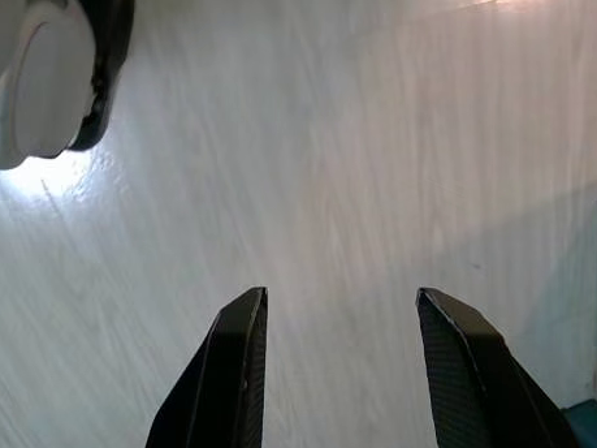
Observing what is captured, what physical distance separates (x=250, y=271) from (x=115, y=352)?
209 millimetres

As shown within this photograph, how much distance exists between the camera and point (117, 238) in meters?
0.64

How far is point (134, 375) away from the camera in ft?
2.34

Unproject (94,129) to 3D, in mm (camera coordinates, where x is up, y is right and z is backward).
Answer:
(99, -214, -554)

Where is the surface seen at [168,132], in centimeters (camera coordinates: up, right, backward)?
(10.4, -14.8, -60.4)

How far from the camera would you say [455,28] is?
623 mm

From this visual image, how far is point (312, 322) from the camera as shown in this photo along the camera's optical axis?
0.74 m

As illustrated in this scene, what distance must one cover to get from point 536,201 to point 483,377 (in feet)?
2.41

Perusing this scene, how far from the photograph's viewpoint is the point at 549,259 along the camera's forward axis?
0.79 meters

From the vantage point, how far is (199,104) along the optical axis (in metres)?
0.60

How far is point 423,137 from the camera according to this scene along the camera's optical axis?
667 mm

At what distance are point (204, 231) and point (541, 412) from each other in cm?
60.0

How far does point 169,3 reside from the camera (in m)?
0.55

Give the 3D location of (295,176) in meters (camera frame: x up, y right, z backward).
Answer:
(0.058, -0.003, -0.653)

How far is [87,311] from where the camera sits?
665 millimetres

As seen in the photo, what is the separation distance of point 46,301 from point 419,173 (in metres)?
0.50

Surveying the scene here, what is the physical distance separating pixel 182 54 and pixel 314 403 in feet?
1.72

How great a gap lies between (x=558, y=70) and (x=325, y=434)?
61.5 centimetres
